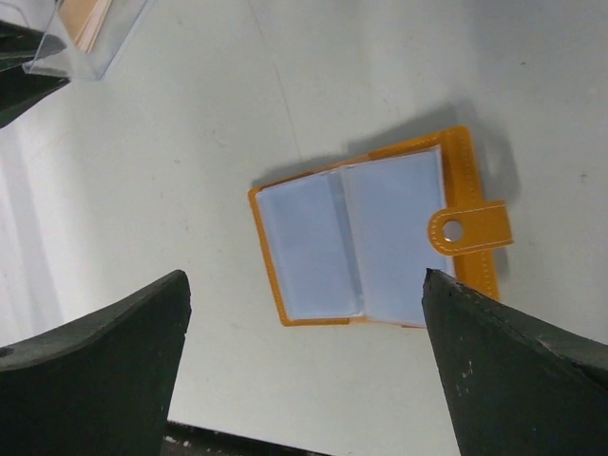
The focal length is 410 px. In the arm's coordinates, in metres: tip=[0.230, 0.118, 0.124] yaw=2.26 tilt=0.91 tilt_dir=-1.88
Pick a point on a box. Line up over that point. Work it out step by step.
Box: at (96, 43)
Where the gripper would land: (405, 238)
Error right in the image ≈ -0.299 m
Error up in the image ≈ 0.152 m
Image right, in the arm's axes = (cos(yaw), sin(yaw)) = (cos(2.26), sin(2.26)) = (-0.636, 0.772)
Image up, in the arm's axes = (-sin(yaw), cos(yaw)) = (-0.772, -0.636)
Move = error right · image right + error up · image up = -0.299 · (-0.636, 0.772) + 0.152 · (-0.772, -0.636) = (0.073, -0.328) m
Goal = tip + move = (0.230, 0.118) + (0.073, -0.328) = (0.303, -0.210) m
Length of the move = √(0.073² + (-0.328)²) = 0.336 m
Already lined up (within 0.02 m)? 0.336 ≥ 0.02, so no
